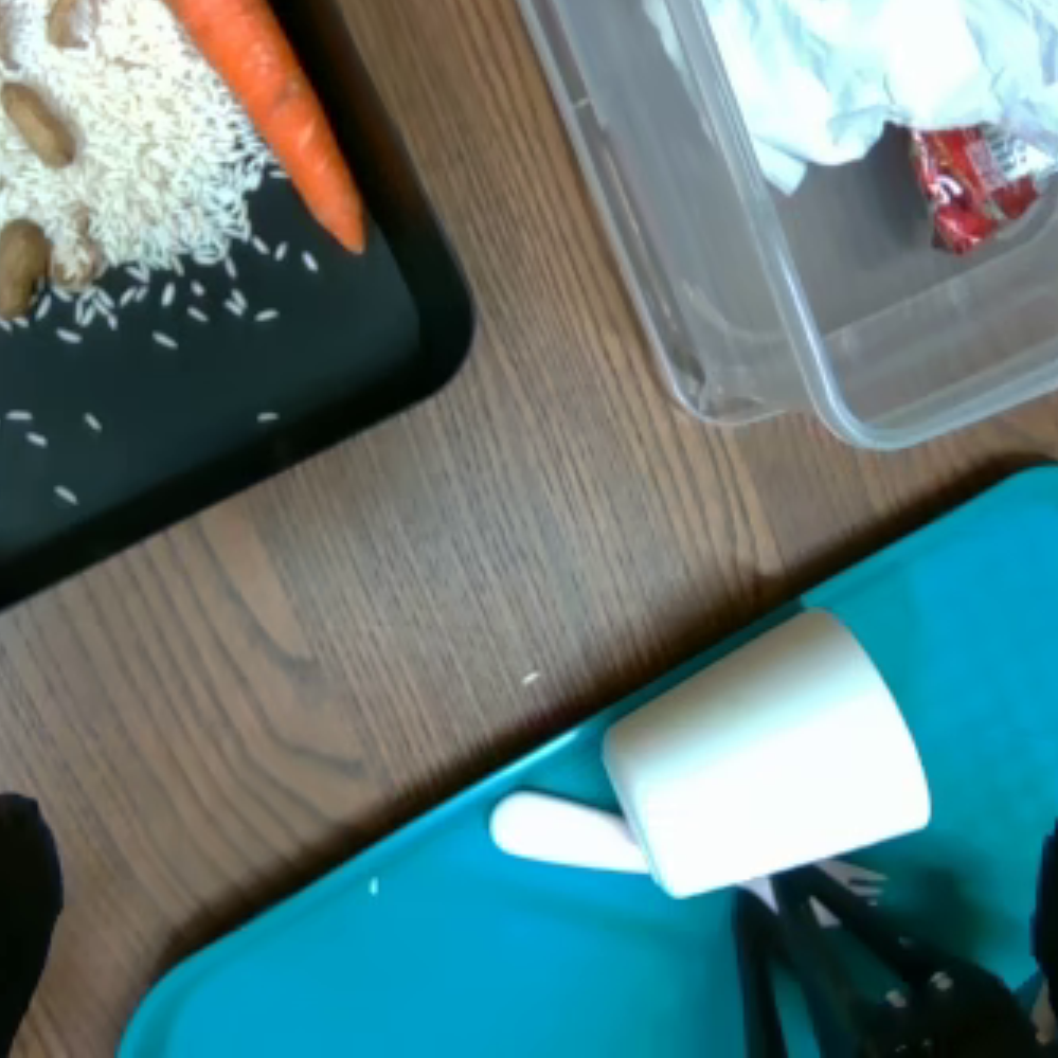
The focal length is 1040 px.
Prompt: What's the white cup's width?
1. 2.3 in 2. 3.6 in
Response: 2

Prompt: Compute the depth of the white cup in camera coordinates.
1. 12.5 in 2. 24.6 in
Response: 1

